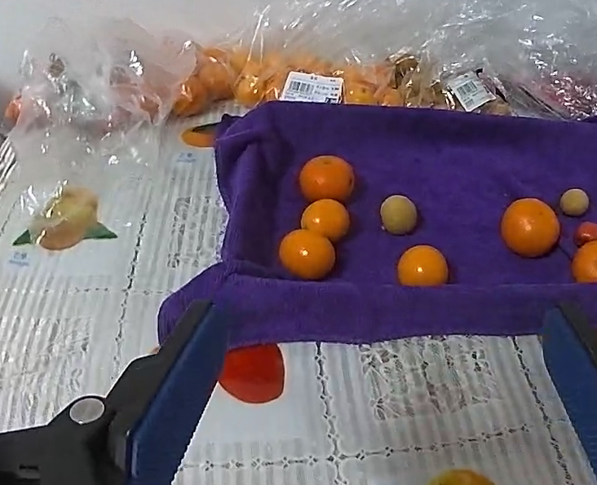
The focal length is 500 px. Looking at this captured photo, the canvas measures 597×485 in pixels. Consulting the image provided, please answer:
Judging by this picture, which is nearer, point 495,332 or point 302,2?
point 495,332

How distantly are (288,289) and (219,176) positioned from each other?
130mm

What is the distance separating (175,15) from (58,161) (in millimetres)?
247

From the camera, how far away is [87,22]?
406mm

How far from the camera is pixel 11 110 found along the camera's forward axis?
1.490 ft

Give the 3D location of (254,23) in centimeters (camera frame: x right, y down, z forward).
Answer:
(-5.2, -22.2, 48.2)

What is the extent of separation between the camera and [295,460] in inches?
9.81

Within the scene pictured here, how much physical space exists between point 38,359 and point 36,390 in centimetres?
2.3

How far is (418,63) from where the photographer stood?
0.479 metres

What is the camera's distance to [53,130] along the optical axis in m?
0.374

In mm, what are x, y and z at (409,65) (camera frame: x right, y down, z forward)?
(112, -181, 484)

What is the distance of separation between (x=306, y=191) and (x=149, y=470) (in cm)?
30.9

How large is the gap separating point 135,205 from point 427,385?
0.256m

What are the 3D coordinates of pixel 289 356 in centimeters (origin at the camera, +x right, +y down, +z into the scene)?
(-0.6, 6.8, 29.7)

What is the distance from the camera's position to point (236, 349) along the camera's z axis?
0.298 m

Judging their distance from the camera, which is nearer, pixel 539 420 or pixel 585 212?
pixel 539 420

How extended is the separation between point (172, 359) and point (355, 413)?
0.642 ft

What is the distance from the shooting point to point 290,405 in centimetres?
27.2

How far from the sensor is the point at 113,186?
0.403 metres

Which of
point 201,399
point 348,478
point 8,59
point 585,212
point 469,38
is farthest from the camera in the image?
point 8,59

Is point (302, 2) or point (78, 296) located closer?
point (78, 296)

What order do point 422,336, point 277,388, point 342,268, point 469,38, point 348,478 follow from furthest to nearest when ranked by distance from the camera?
point 469,38 → point 342,268 → point 422,336 → point 277,388 → point 348,478

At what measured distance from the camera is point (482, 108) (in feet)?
1.500
